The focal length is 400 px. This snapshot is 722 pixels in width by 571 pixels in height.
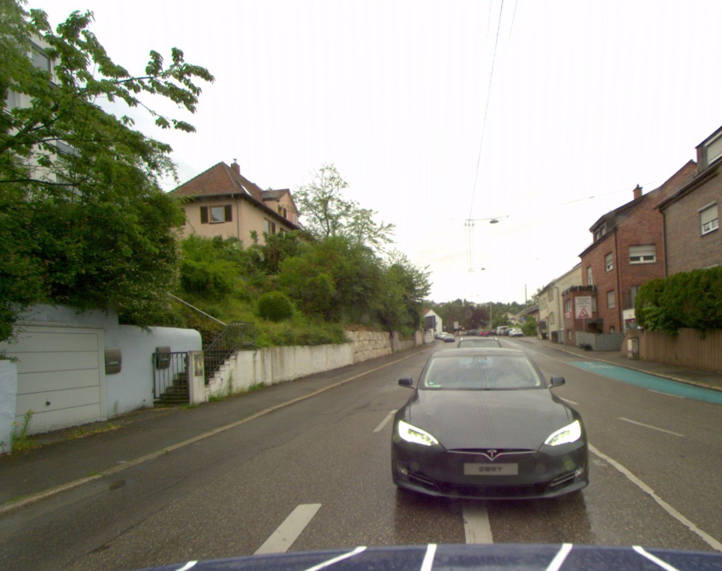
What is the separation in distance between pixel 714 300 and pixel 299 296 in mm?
18633

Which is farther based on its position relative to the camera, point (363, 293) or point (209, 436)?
point (363, 293)

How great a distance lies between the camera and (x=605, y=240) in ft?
94.9

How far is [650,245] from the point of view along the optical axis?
25.3 meters

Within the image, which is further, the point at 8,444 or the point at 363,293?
the point at 363,293

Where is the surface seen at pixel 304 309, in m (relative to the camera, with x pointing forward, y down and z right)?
(21.57, 1.36, -2.66)

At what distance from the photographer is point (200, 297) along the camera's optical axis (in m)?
16.9

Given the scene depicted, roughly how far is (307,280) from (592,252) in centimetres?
2491

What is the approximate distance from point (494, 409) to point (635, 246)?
92.7 feet

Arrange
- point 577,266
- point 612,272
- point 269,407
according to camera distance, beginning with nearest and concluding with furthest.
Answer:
point 269,407 < point 612,272 < point 577,266

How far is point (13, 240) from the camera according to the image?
8368 millimetres

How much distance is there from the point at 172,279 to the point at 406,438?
8.89 m

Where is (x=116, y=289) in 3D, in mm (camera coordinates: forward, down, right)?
(9997, 191, -5199)

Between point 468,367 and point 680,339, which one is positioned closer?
point 468,367

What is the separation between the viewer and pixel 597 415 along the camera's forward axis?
7.49m

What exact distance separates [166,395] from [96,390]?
2.18m

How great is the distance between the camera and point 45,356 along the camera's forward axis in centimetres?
916

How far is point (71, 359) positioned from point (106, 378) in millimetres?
994

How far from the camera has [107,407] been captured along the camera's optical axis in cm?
1038

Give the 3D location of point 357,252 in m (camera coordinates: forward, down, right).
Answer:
(30.70, -2.27, 0.03)

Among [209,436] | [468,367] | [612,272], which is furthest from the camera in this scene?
[612,272]

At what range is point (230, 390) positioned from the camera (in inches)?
501

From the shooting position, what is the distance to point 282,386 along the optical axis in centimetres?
1577
